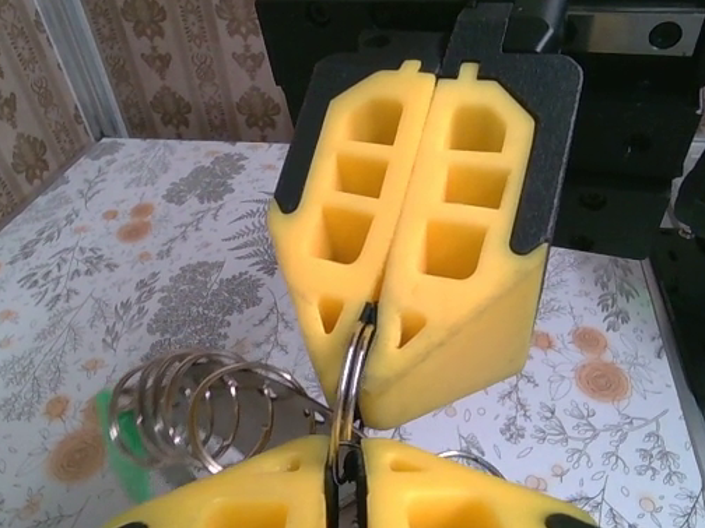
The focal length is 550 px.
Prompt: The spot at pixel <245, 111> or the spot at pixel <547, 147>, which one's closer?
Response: The spot at pixel <547, 147>.

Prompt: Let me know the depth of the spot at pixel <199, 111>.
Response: 81 cm.

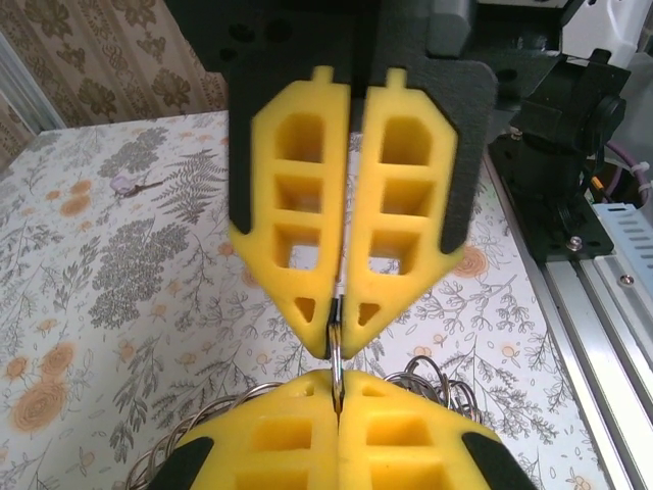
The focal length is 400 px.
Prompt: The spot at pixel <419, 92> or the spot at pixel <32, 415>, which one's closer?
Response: The spot at pixel <419, 92>.

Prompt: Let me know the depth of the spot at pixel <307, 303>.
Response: 9 cm.

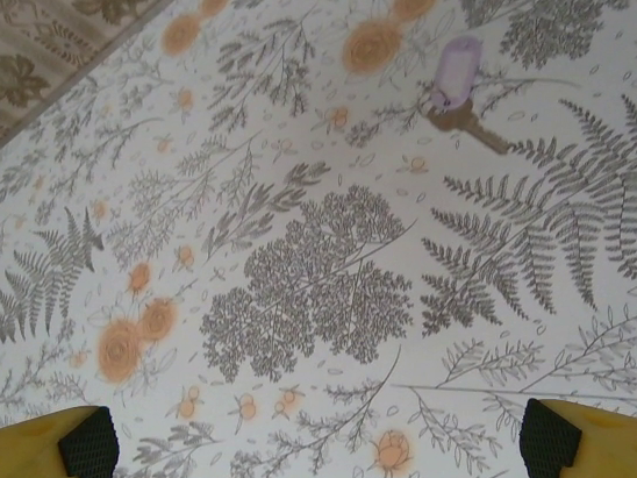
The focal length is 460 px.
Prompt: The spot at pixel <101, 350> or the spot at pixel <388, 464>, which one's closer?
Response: The spot at pixel <388, 464>.

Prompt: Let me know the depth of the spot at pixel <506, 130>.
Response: 25 cm.

